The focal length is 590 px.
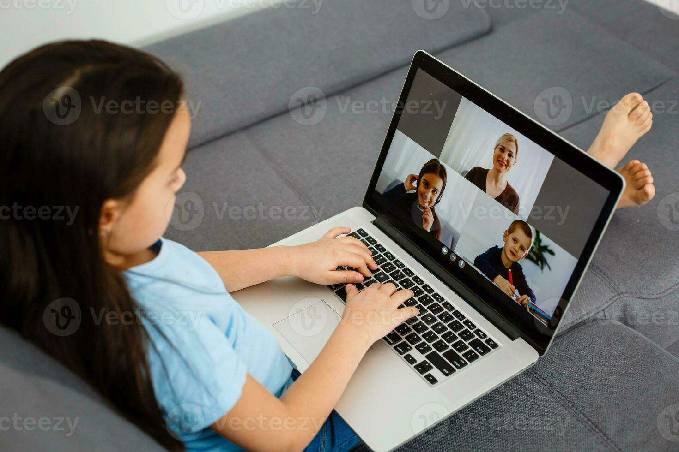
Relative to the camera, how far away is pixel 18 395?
622 mm

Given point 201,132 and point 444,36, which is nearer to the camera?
point 201,132

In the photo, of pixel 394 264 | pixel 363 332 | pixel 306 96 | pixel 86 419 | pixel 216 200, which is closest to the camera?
pixel 86 419

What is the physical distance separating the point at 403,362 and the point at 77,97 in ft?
1.89

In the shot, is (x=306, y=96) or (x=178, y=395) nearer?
(x=178, y=395)

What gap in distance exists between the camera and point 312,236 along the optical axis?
111cm

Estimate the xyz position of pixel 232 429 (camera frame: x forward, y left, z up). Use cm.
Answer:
(73, 13, -25)

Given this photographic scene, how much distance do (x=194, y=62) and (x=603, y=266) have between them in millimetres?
1125

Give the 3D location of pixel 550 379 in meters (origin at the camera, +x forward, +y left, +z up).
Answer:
(1.05, -0.37, -0.27)

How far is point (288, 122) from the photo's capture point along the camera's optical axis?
1.59 m

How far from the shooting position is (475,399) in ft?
2.81

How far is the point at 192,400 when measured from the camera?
70cm

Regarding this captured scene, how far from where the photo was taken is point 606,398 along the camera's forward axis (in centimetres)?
101

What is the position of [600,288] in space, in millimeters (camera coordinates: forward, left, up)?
(1209, -532, -127)

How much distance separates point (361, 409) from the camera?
834mm

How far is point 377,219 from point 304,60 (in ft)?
2.28

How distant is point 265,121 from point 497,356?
0.95 metres

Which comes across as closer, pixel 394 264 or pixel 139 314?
pixel 139 314

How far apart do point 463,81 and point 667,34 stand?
1235 mm

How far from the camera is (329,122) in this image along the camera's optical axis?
1577 millimetres

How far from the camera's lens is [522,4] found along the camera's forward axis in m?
2.02

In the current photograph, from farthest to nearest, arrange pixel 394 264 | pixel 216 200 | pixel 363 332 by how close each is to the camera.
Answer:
pixel 216 200, pixel 394 264, pixel 363 332

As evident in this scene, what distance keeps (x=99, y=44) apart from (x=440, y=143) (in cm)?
55
